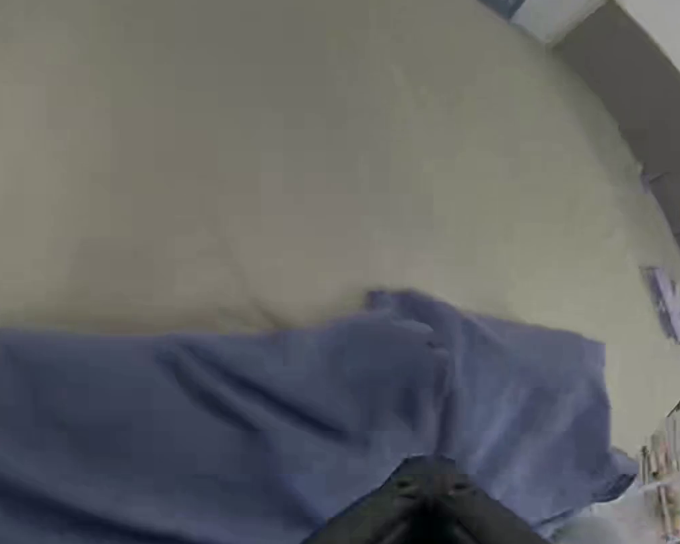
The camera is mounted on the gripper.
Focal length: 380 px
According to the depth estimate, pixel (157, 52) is 23.0cm from the camera.
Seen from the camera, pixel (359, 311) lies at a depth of 22.1cm.
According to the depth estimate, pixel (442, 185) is 31.7cm from the camera.
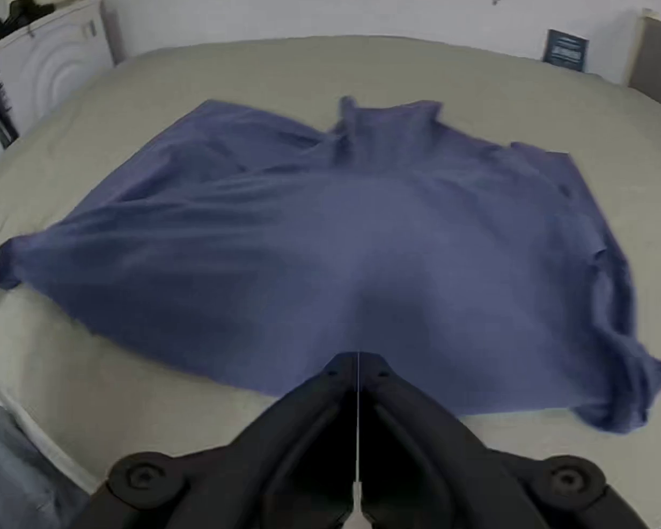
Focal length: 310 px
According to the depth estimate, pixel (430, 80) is 48.9cm from the camera.
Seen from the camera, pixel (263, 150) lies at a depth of 32.9cm.
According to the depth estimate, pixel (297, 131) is 35.5cm from the camera.
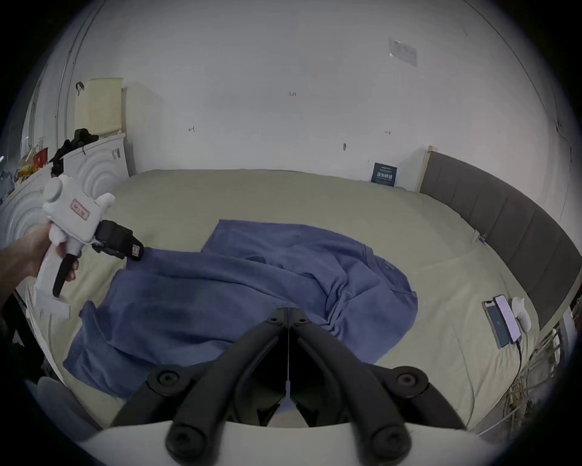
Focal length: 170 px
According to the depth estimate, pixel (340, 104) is 78.8cm from the camera.
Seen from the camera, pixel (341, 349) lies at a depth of 6.2cm.
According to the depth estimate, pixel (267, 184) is 70.9cm from the camera.
